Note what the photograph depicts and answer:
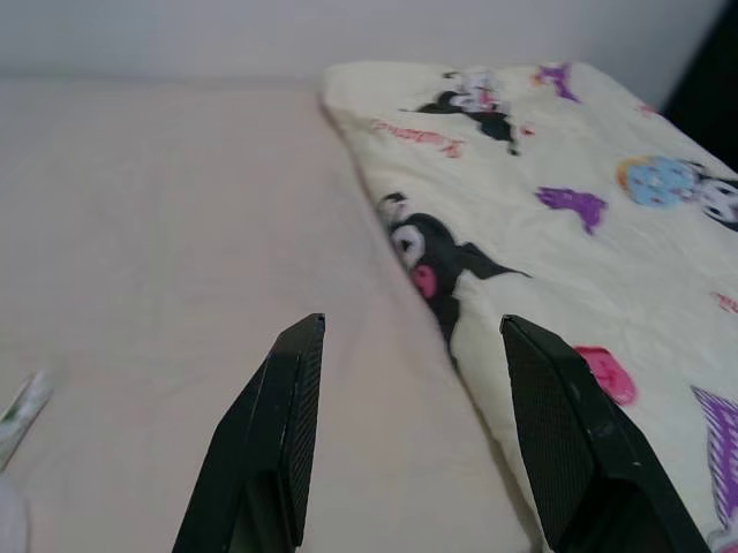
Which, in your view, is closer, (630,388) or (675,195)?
(630,388)

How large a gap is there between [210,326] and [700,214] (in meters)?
0.71

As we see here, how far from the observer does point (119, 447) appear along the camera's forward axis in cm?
39.5

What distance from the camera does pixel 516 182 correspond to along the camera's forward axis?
69.4 centimetres

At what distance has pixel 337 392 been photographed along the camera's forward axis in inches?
18.21

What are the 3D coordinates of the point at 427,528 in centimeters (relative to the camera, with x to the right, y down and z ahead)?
(4.9, 21.4, 38.8)

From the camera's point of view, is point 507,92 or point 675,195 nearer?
point 675,195

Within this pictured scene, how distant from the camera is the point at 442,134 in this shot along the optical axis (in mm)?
744

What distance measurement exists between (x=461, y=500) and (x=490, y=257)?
28.0 centimetres

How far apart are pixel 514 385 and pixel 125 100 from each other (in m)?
0.89

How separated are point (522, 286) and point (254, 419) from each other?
1.623 feet

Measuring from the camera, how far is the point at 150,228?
1.905 ft

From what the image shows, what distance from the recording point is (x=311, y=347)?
9.2 cm

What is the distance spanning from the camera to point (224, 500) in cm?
6.3

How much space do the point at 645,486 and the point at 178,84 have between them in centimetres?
94.8

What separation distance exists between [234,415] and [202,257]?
0.52 m

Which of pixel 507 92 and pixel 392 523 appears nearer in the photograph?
pixel 392 523

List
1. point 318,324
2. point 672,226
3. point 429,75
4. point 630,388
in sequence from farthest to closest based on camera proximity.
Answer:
point 429,75
point 672,226
point 630,388
point 318,324

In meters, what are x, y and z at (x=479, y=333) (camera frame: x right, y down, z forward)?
(0.113, 0.064, 0.477)

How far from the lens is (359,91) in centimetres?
81.6

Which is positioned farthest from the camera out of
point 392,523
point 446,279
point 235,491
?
point 446,279

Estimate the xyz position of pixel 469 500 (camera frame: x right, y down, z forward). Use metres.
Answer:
(0.089, 0.201, 0.407)

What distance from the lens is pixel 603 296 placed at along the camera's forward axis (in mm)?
544
